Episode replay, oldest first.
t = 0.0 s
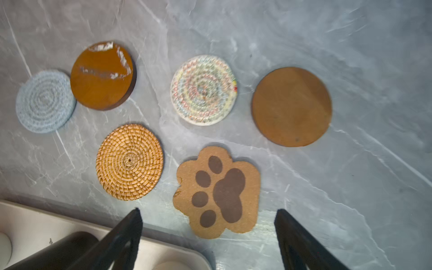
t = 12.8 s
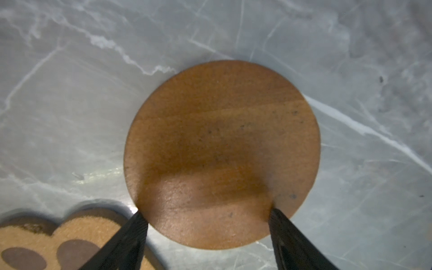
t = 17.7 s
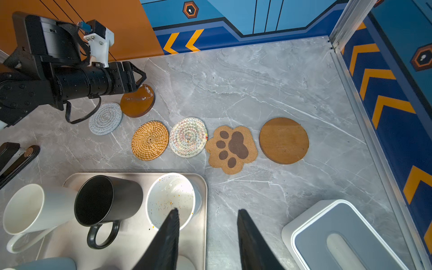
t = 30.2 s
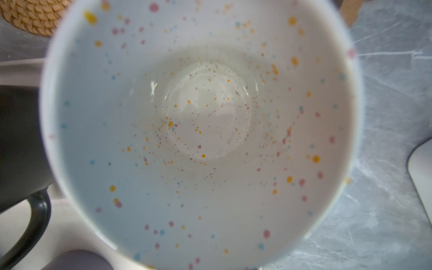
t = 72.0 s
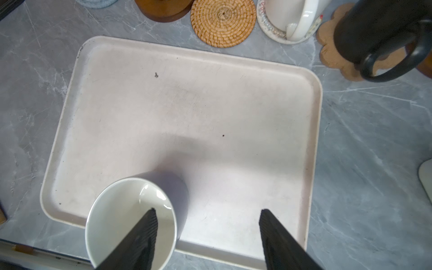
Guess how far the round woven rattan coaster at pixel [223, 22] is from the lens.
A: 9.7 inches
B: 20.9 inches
A
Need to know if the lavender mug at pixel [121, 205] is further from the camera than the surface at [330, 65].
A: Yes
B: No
B
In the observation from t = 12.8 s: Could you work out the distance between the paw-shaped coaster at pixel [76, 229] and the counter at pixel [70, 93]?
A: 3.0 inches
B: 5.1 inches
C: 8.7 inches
A
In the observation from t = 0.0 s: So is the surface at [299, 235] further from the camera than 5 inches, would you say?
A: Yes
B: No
B
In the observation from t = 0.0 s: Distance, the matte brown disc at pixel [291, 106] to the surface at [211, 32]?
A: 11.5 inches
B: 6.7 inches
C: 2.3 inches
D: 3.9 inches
B
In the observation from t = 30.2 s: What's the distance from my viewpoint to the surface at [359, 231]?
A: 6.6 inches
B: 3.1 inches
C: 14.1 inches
A
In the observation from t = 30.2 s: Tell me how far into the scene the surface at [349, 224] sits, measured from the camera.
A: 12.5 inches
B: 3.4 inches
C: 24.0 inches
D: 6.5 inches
D
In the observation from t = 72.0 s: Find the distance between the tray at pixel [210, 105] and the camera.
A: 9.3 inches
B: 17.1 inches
A
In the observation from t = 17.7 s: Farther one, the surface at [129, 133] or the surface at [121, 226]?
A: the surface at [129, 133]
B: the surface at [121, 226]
A
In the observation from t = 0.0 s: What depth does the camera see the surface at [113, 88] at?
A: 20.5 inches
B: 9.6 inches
B
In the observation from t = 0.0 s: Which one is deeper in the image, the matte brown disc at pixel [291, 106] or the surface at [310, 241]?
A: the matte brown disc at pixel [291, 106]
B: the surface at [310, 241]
A
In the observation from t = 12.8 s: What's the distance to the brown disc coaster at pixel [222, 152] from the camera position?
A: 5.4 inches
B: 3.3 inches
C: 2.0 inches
B
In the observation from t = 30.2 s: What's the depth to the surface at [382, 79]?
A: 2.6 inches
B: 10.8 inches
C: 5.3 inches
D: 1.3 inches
C
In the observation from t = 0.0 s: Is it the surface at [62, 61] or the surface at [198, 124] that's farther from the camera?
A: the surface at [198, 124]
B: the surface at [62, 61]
B
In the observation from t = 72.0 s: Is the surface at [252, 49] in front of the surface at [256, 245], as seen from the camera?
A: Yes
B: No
B
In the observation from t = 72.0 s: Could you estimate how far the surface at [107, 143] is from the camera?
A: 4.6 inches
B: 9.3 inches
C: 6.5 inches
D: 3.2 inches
B
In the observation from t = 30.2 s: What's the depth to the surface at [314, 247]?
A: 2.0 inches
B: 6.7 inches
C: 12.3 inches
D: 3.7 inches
B
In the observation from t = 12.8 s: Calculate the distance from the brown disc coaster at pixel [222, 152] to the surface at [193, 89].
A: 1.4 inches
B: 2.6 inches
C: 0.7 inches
A
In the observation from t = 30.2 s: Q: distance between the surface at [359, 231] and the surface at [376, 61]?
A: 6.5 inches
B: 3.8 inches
A
